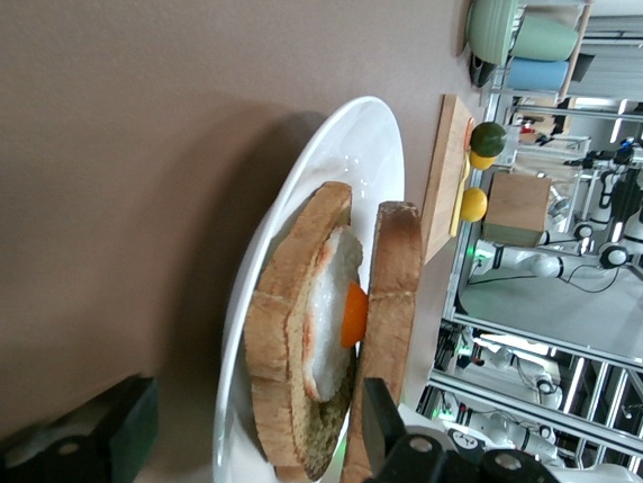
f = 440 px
**Would the gripper still be short of the egg slice at (311, 325) after advancing 4 centimetres in the direction it points? Write 1 for yes and 0 for no.**
0

**does the gripper need to shift left to line up with the egg slice at (311, 325)
Write 1 for yes and 0 for no.**
0

**Where is the egg slice at (311, 325) vertically relative to where my hand is pointing, in the wrist camera image in cm?**
Up: 1.8 centimetres

